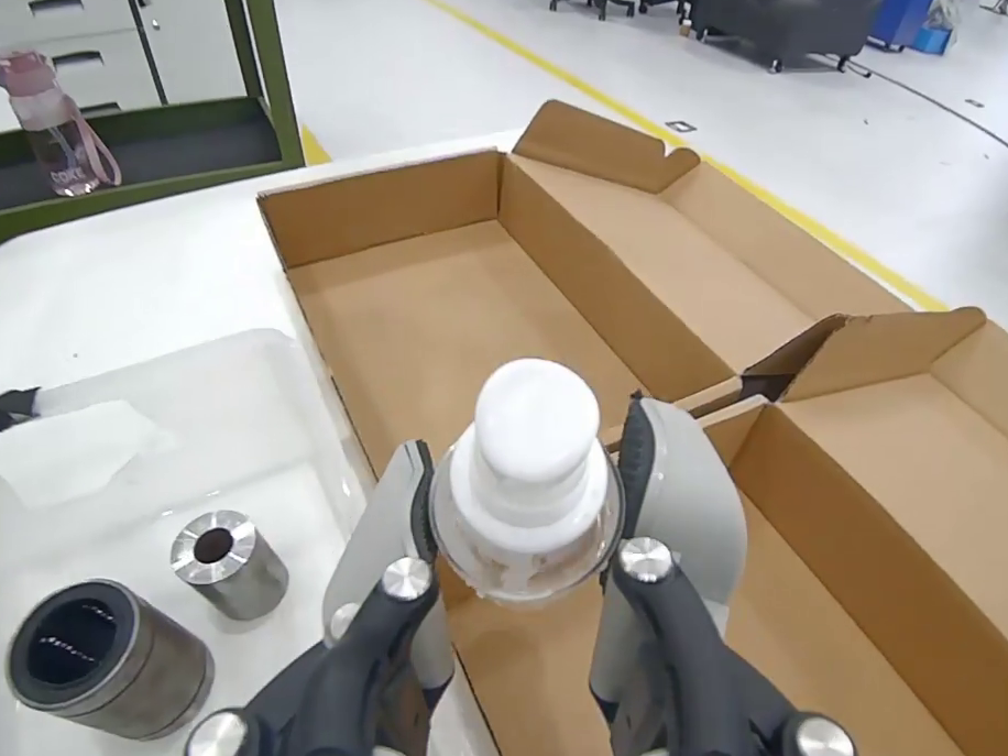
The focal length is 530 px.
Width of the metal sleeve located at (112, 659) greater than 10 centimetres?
no
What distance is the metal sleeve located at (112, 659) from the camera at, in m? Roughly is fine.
approximately 0.19 metres
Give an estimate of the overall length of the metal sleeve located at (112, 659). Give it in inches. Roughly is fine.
approximately 3 inches
